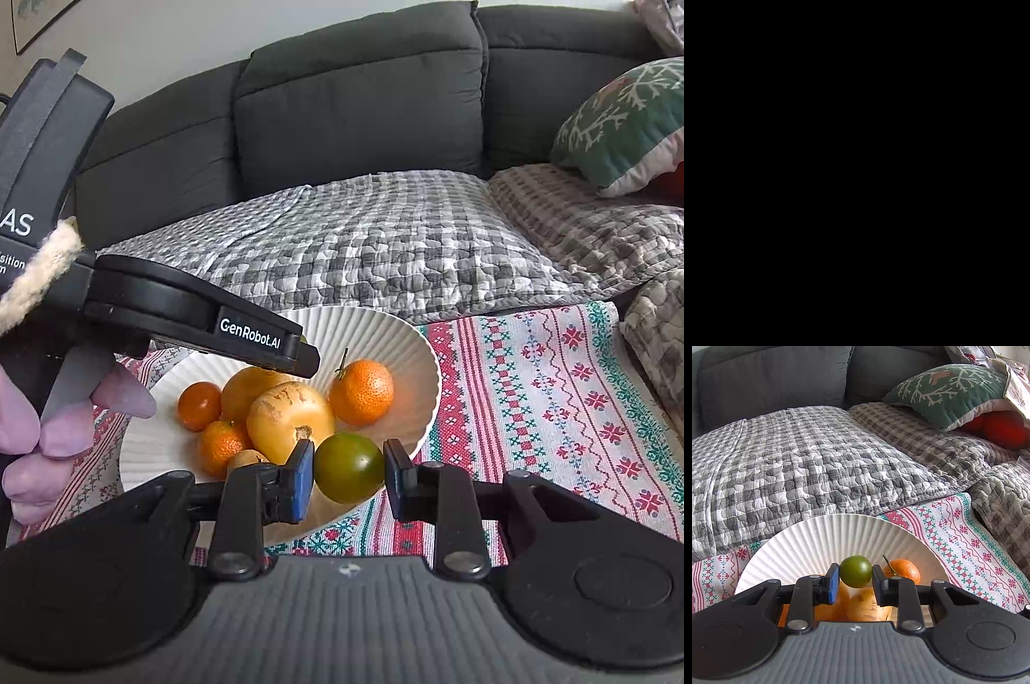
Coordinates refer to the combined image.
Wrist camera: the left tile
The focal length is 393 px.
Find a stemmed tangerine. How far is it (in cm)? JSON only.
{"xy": [363, 391], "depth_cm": 21.4}
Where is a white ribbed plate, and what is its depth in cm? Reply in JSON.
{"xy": [402, 341], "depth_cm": 26.0}
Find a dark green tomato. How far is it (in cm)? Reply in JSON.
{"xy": [348, 457], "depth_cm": 13.5}
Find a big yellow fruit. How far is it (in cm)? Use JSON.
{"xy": [290, 415], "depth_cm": 21.1}
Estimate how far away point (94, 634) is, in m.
0.034
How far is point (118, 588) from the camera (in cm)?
4.4
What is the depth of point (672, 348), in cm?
20.0
